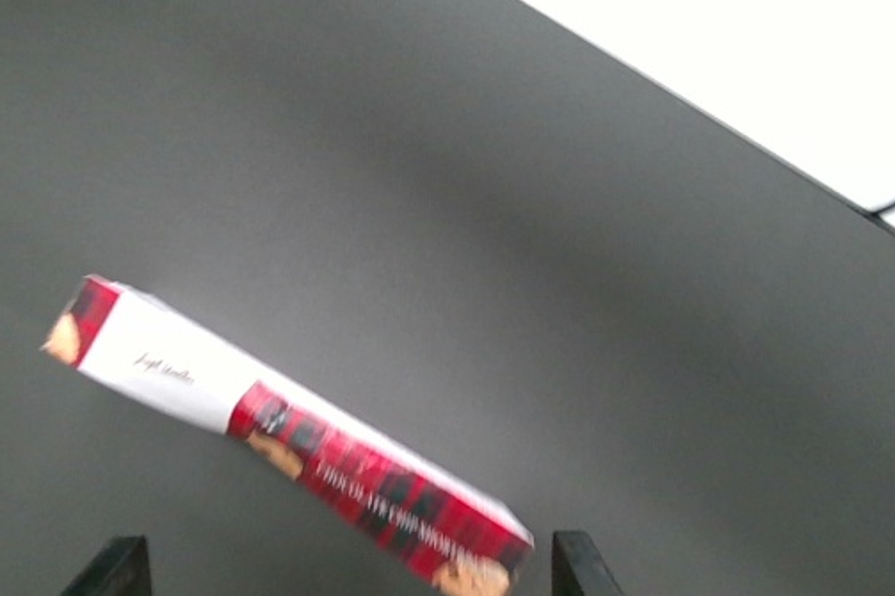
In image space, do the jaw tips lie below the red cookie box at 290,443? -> yes
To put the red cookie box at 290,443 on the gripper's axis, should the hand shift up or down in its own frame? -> down
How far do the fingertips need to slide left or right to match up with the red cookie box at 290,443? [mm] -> left by 36 mm
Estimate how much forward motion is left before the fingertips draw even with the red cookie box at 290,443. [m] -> about 0.155 m
